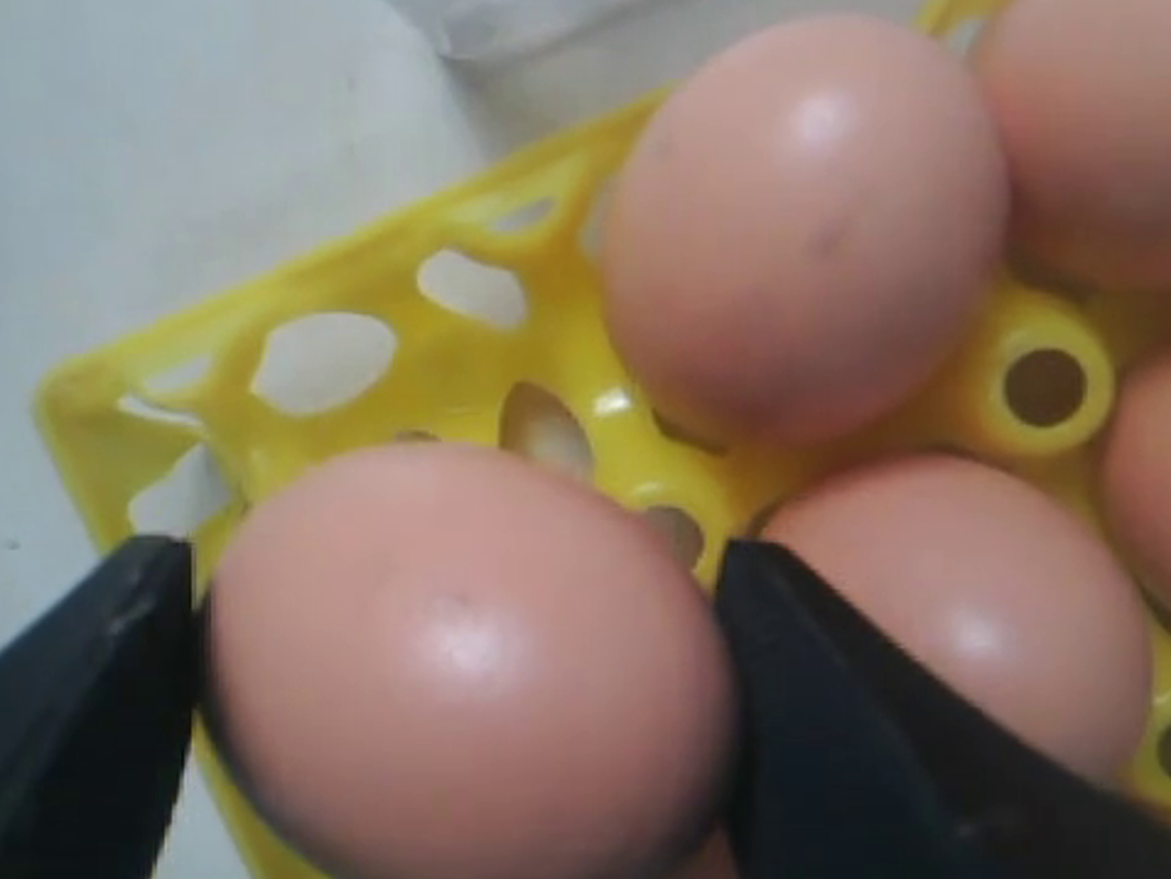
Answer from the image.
width of the neighbour at (806, 229):
0.040 m
the yellow tray at (106, 416) depth estimate:
0.177 m
